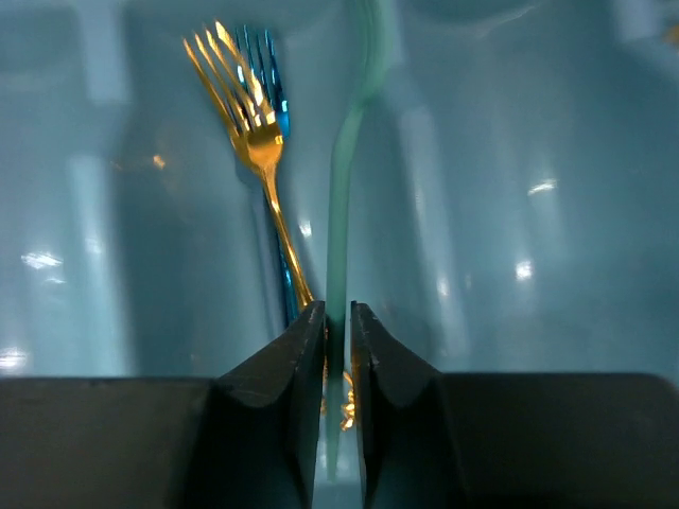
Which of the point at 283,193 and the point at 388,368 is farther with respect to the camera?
the point at 283,193

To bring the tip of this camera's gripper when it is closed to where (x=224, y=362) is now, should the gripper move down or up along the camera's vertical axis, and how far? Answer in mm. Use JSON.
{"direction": "down", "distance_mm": 31}

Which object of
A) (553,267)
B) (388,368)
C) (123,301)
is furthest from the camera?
(553,267)

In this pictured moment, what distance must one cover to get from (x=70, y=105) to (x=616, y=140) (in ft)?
0.866

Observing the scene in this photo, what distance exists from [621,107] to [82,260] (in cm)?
26.4

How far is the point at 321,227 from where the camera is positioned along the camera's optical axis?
20.5cm

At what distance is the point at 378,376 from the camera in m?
0.079

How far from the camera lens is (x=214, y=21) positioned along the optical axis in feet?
0.610

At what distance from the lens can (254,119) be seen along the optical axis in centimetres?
19.8

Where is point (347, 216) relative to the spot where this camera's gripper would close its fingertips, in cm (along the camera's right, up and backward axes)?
(0.6, 3.8, -5.2)

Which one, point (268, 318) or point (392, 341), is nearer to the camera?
point (392, 341)

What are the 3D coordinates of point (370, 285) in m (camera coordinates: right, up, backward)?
(0.017, -0.016, -0.205)

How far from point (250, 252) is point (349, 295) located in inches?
2.08

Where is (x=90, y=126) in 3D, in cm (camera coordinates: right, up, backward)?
(-11.8, 6.1, -20.0)

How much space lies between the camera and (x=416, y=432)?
40 mm

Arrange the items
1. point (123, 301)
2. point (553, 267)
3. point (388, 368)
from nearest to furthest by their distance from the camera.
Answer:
1. point (388, 368)
2. point (123, 301)
3. point (553, 267)

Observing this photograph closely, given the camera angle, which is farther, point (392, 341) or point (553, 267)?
point (553, 267)

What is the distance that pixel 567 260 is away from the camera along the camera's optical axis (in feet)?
0.704

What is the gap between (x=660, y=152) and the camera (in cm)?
18.2

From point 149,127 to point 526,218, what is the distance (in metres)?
0.187

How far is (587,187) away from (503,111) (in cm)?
5.7

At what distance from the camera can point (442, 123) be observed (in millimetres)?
213

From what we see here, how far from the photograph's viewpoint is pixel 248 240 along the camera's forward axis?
20.7 cm

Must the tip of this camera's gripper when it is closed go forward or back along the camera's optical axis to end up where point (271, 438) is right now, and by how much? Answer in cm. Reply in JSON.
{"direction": "back", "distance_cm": 9.9}

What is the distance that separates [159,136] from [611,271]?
0.224m

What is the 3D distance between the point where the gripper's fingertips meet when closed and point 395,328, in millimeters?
64

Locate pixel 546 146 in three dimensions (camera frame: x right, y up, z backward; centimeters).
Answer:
(11.0, 5.5, -21.5)
